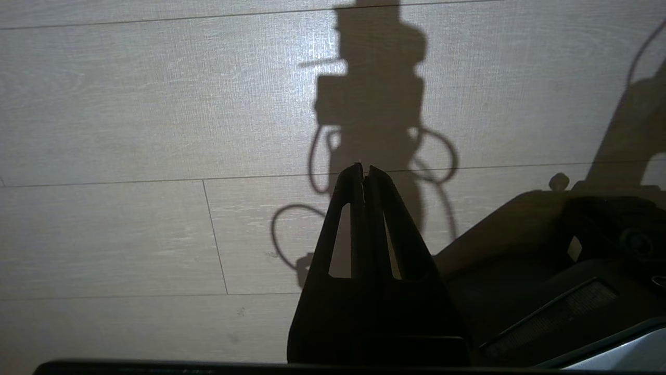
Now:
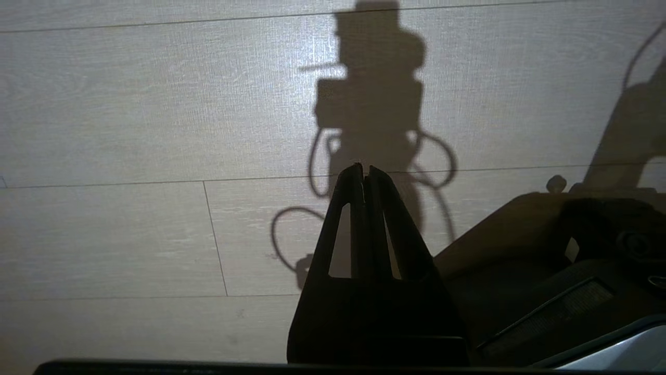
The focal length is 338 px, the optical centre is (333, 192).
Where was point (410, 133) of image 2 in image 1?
[411, 130]
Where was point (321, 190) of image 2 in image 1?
[322, 188]
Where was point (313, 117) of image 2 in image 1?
[313, 115]
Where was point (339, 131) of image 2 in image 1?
[339, 128]
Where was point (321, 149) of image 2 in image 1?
[321, 147]
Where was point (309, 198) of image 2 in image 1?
[309, 196]
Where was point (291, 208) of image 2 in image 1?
[291, 206]
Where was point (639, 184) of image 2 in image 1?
[642, 182]
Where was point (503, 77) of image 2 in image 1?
[505, 73]
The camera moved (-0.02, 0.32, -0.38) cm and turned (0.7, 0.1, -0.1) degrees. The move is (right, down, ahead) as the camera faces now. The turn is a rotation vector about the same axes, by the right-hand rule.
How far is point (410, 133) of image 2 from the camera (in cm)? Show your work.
In image 1: (411, 130)
Lens distortion: small
Without the rotation = (411, 130) rotated by (-0.7, -0.1, 0.1) degrees = (410, 134)
Parallax in y = 134 - 133 = 1 px, too small to triangulate
Depth ~ 43.9 cm
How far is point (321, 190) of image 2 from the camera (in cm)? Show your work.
In image 1: (322, 188)
Lens distortion: small
Without the rotation = (322, 188) rotated by (-0.7, -0.1, 0.1) degrees = (321, 192)
Parallax in y = 192 - 190 = 2 px, too small to triangulate
Depth ~ 47.0 cm
